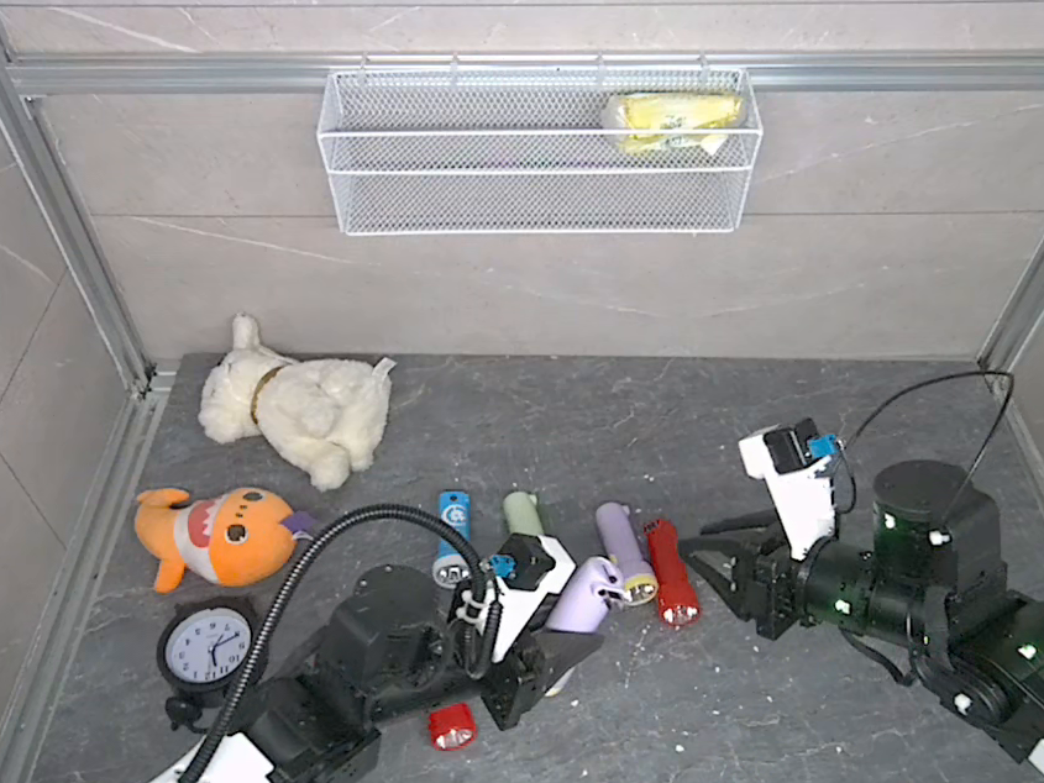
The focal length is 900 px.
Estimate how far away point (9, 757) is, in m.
0.940
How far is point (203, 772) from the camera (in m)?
0.530
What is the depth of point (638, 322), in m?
1.213
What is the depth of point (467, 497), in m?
1.070
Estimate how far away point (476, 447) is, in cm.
114.0
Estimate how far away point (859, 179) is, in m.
1.051
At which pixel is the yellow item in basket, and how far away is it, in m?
(643, 124), 0.871 m
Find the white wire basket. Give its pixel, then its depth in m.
(603, 148), 0.915 m
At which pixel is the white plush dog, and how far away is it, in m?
(326, 419), 1.037 m
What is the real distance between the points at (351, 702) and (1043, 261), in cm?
101.1
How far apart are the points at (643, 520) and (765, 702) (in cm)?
24.7
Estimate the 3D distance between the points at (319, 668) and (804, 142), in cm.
78.1
